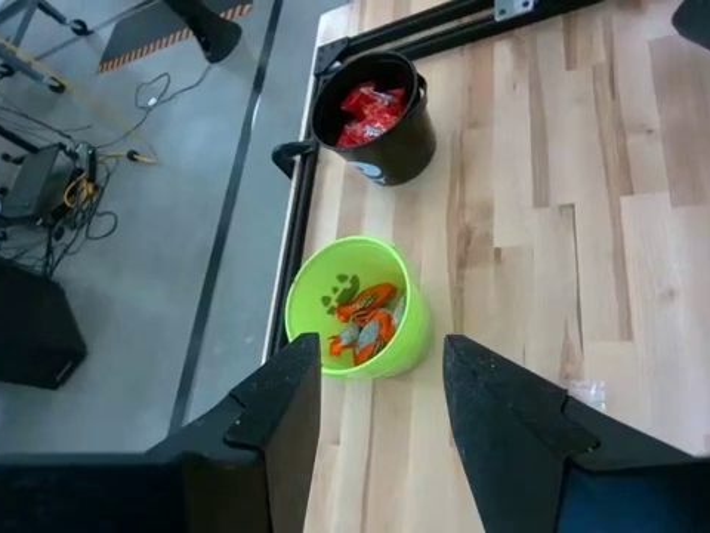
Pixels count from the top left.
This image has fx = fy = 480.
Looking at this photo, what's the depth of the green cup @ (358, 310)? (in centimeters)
57.6
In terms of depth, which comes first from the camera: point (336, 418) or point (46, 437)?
point (336, 418)
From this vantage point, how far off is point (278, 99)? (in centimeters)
228.1
